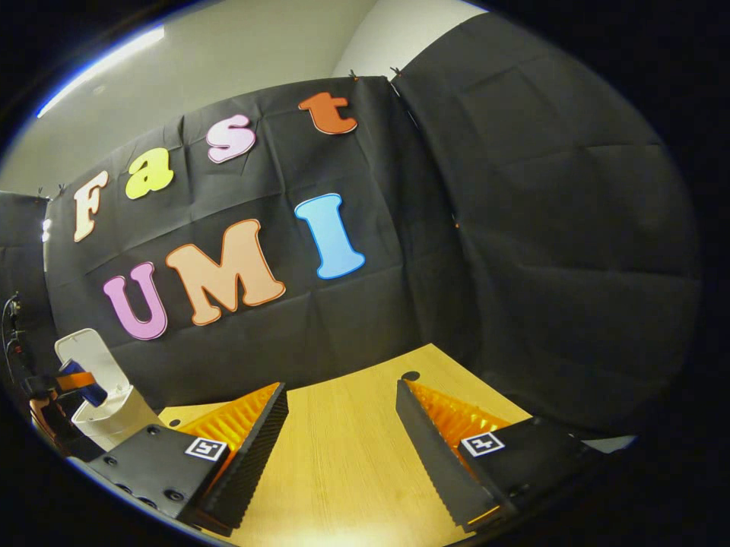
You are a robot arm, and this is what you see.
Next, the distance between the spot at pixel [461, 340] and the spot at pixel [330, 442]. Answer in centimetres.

80.4 centimetres

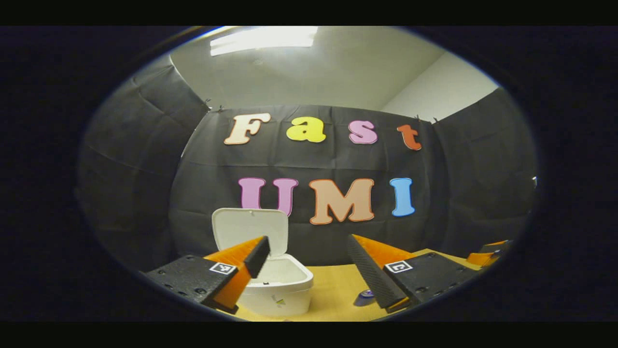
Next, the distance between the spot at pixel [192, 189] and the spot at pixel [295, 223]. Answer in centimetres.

64.9 centimetres

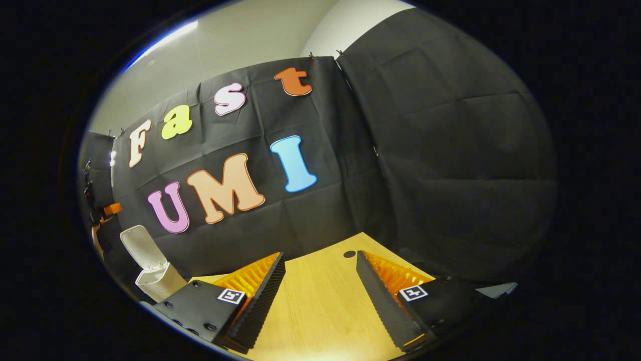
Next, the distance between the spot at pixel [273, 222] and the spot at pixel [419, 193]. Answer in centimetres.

85.1 centimetres

